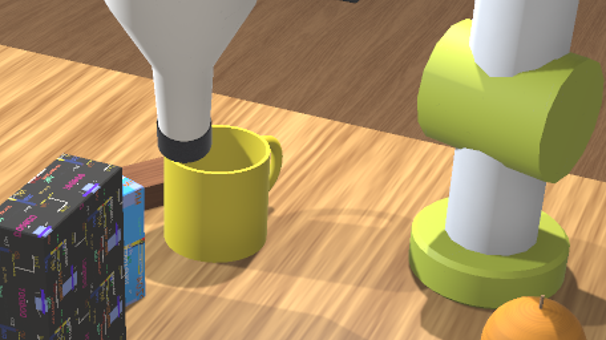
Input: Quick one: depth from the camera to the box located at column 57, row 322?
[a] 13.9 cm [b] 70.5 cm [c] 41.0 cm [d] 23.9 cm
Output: [b]
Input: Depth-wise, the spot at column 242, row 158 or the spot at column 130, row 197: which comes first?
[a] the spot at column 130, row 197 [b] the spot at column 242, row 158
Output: [a]
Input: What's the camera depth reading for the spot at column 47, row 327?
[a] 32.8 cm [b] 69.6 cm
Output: [b]
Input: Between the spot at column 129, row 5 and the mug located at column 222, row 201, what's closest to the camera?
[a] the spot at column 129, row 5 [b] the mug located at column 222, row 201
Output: [a]
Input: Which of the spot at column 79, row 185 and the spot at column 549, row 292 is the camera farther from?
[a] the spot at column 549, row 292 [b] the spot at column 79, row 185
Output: [a]
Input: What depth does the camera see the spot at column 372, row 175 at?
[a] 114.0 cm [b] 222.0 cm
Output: [a]
